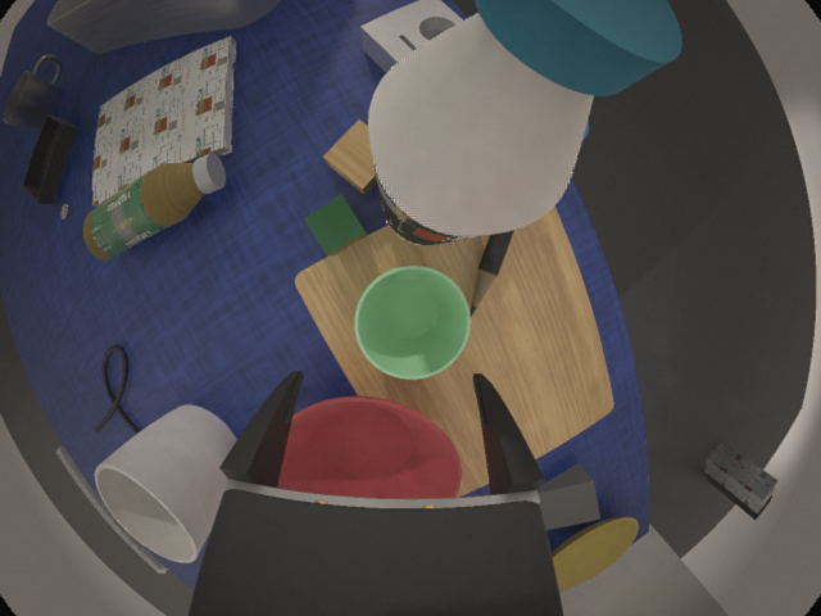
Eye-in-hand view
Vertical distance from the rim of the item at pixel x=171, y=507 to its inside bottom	4 inches
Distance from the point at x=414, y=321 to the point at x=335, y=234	4 inches
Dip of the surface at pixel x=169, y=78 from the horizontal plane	0 degrees
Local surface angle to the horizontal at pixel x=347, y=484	55 degrees
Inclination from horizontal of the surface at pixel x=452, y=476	65 degrees
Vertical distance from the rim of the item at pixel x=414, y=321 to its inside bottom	2 inches
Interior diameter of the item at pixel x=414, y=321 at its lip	3 inches
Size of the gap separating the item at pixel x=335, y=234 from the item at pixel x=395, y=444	4 inches
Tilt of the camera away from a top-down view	11 degrees
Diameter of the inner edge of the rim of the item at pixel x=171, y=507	4 inches
